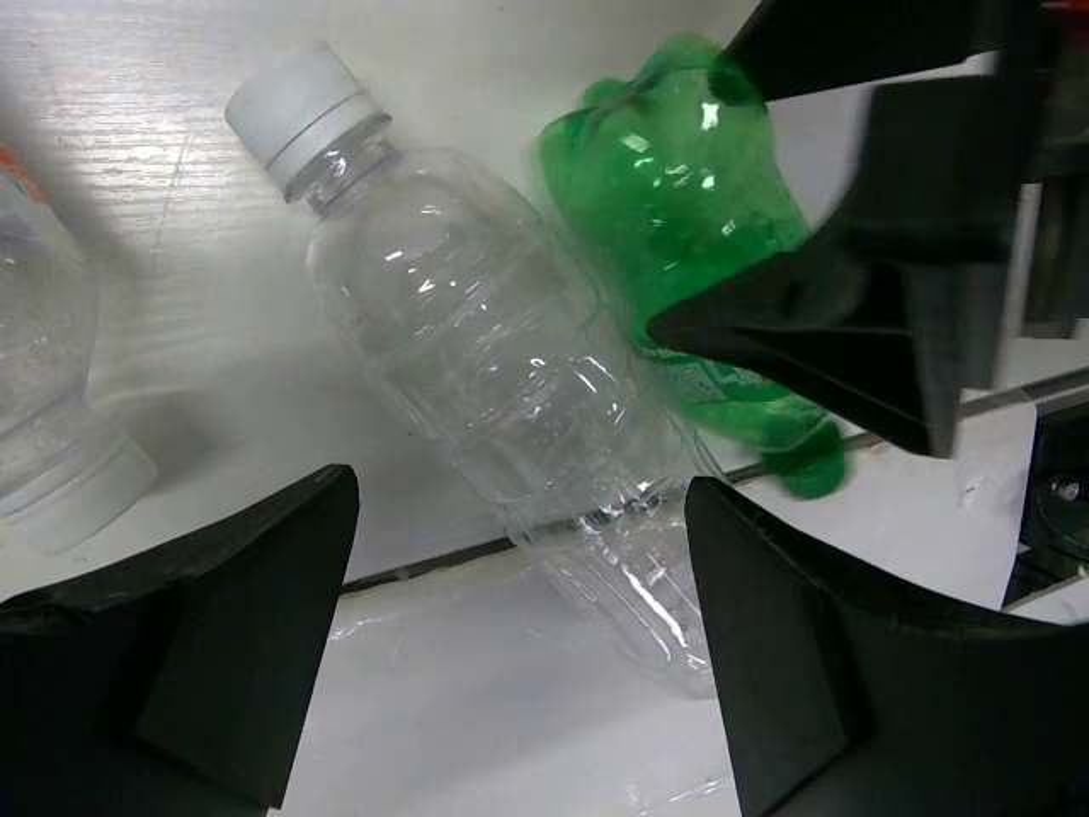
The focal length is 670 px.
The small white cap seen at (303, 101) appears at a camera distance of 14.5 cm.
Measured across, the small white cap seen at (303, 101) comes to 2.9 cm.
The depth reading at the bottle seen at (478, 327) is 15.9 cm.
